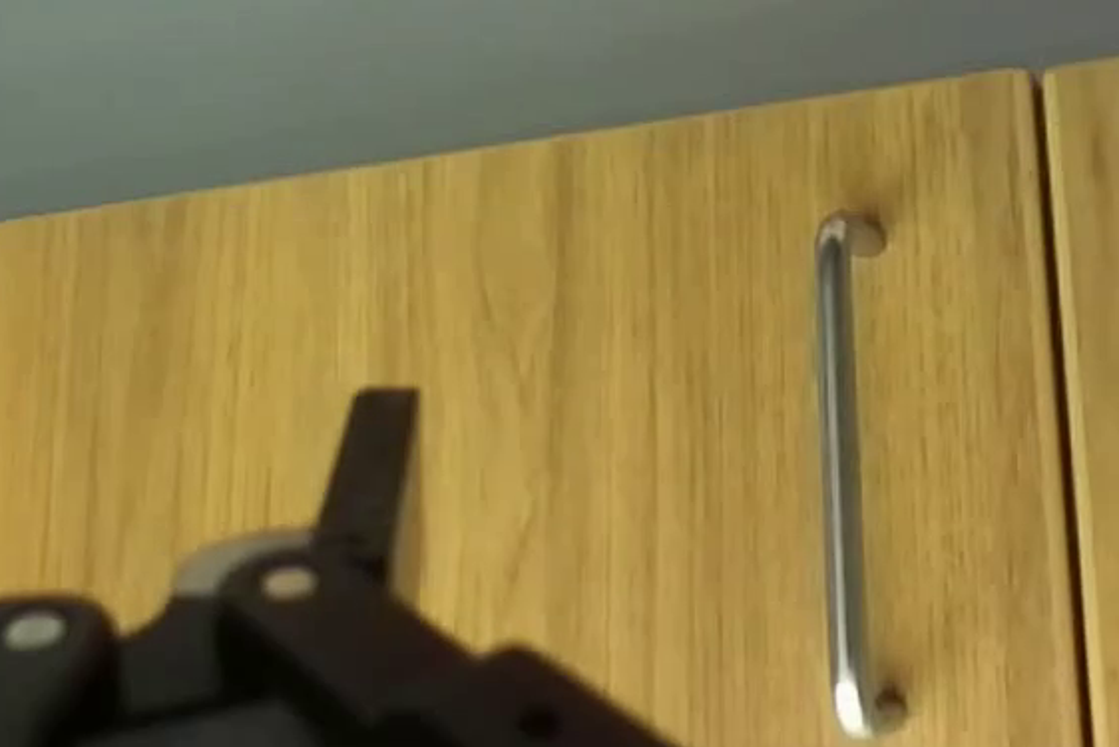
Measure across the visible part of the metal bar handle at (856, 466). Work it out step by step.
Actual size: about 11.4 cm
Opposite edges: (847, 211), (867, 737)
Apparent size = sqrt((867 - 847)^2 + (737 - 211)^2) = 526 px
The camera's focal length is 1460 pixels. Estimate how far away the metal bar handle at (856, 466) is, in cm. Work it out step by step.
Depth = focal length * actual size / apparent size = 1460 * 11.4 / 526 = 31.6 cm
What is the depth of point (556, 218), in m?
0.380
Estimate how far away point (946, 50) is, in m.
0.704
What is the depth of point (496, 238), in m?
0.388
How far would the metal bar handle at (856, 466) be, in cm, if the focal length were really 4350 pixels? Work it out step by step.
Depth = focal length * actual size / apparent size = 4350 * 11.4 / 526 = 94.3 cm
